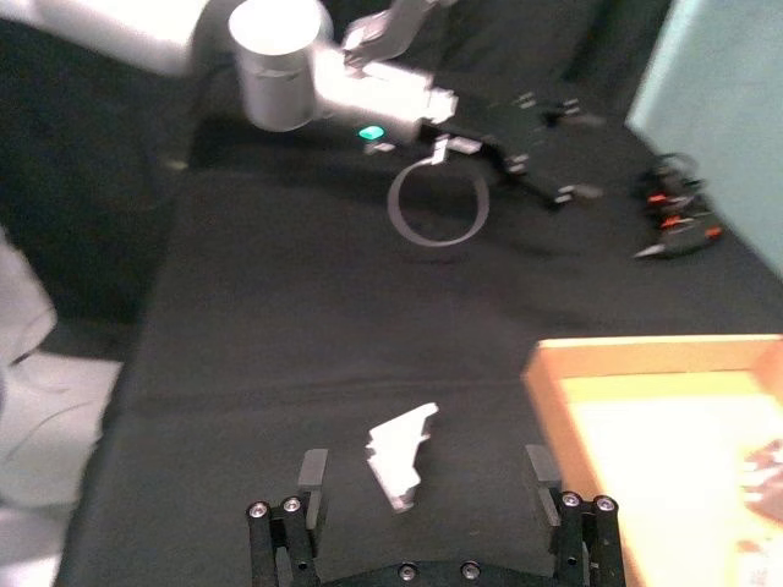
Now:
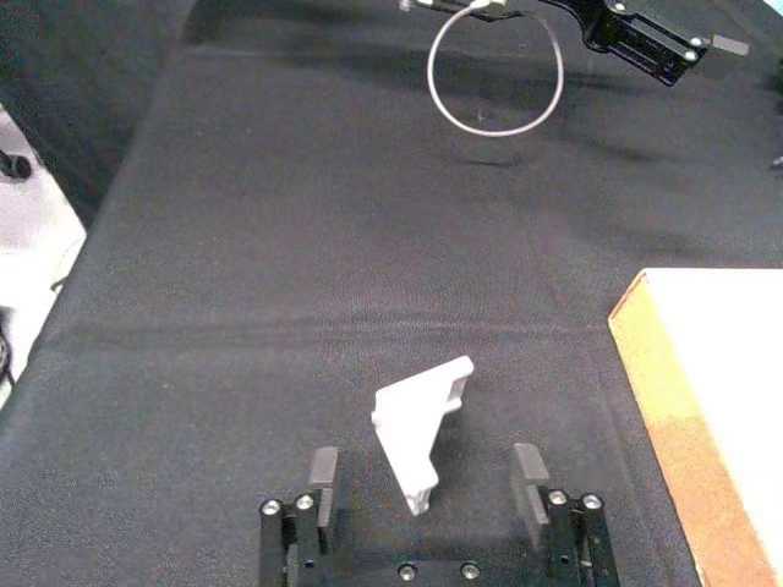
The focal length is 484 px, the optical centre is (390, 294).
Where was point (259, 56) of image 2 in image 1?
[256, 178]
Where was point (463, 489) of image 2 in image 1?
[431, 496]
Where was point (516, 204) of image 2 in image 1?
[458, 293]
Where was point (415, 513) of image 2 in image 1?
[401, 514]
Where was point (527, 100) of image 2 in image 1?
[460, 212]
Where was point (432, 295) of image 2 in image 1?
[401, 362]
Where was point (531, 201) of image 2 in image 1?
[468, 289]
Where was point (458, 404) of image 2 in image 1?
[428, 436]
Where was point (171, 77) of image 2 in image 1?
[188, 197]
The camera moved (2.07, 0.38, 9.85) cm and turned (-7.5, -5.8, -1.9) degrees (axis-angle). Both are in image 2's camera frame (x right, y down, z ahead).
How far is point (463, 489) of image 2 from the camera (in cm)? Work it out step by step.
In image 1: (431, 496)
Lens distortion: small
Corrected for the turn = (431, 496) rotated by (7.5, 5.8, 1.9) degrees = (473, 429)
Disparity in y = 429 - 489 = -60 px
Pixels from centre = 429 - 294 = 135 px
Depth = (focal length × move down - pixels from centre × move ahead) / disparity = (484 × 0.38 - 135 × 9.85) / (-60) = (183.92 - 1329.75) / (-60) = -1145.83 / (-60) = 19.1 cm
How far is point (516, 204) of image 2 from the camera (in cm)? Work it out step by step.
In image 1: (458, 293)
Lens distortion: small
Corrected for the turn = (458, 293) rotated by (7.5, 5.8, 1.9) degrees = (511, 232)
Disparity in y = 232 - 204 = 28 px
Pixels from centre = 232 - 294 = -62 px
Depth = (focal length × move down - pixels from centre × move ahead) / disparity = (484 × 0.38 - (-62) × 9.85) / 28 = (183.92 - (-610.7)) / 28 = 794.62 / 28 = 28.4 cm
